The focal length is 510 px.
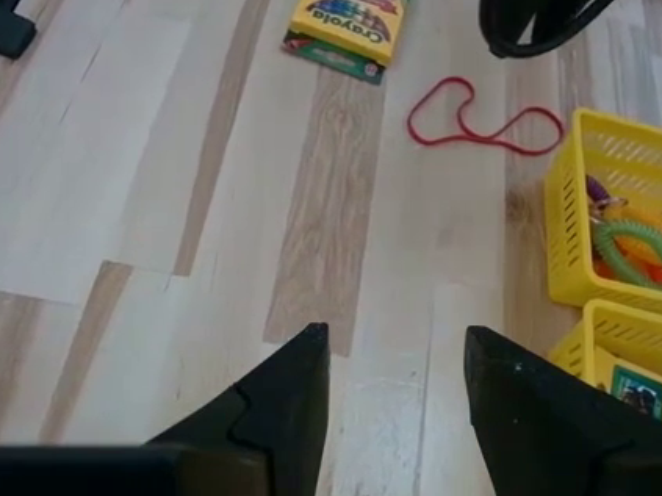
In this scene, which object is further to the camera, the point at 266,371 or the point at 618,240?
the point at 618,240

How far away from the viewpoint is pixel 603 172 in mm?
325

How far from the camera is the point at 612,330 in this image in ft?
0.825

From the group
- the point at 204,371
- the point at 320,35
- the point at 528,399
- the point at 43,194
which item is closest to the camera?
the point at 528,399

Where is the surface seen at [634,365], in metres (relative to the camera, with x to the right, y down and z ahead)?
(0.162, 0.063, 0.262)

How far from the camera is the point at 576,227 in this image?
264 mm

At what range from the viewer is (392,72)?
13.84 inches

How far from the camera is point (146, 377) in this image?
24.4 centimetres

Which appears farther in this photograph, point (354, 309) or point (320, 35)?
point (320, 35)

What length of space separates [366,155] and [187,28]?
144mm

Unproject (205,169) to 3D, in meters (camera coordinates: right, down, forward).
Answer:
(-0.071, -0.045, 0.295)

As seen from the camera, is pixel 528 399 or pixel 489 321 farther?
pixel 489 321

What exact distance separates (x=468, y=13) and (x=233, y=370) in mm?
320

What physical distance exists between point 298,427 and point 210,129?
0.262 m

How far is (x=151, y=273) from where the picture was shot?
10.41 inches

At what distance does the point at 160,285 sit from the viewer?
0.263 meters

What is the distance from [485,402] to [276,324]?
0.605ft

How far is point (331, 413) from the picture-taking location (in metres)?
0.252

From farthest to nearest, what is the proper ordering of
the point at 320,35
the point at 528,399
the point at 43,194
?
the point at 320,35, the point at 43,194, the point at 528,399

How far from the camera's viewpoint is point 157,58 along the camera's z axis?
0.320 meters

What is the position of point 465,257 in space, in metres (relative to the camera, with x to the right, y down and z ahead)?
(0.081, 0.006, 0.303)

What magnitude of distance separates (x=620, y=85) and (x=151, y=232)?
366 mm

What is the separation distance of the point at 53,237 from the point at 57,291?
3.0 cm
